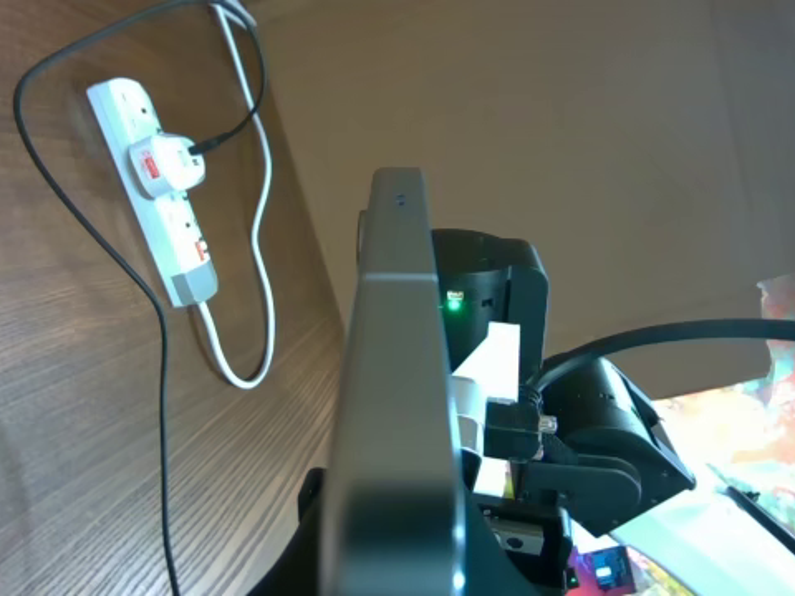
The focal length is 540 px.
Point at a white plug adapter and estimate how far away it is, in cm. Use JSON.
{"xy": [169, 171], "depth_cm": 44.1}
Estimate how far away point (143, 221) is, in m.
0.47
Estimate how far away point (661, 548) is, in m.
0.28
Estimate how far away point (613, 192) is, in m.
0.80
